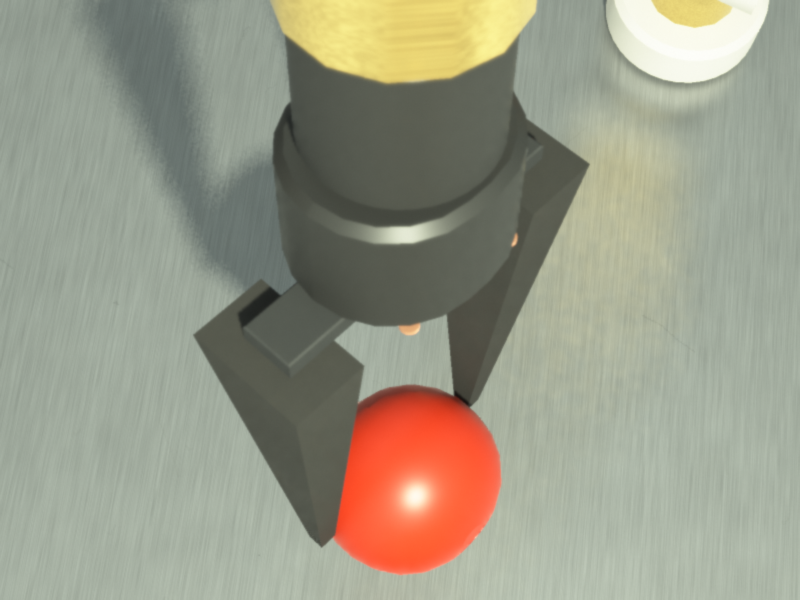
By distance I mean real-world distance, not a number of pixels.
what is distance between the point at (421, 42) and the point at (536, 130)
No need to be exact.
Around 12 centimeters
Next: the point at (437, 148) or the point at (447, 0), which is closer to the camera?
The point at (447, 0)
what's the real distance the point at (447, 0) to the point at (417, 80)
No need to be exact.
Around 2 centimeters
Camera distance of the point at (635, 1)? No need to be exact.
Around 82 centimeters
Please determine how far apart the point at (437, 148) and the point at (702, 20) are. No need to be exact.
Around 56 centimeters
i need the depth for the point at (536, 130)
No need to be exact.
Around 37 centimeters
From the camera's viewpoint, is the point at (702, 20) closer in than the point at (421, 42)? (yes/no)
No
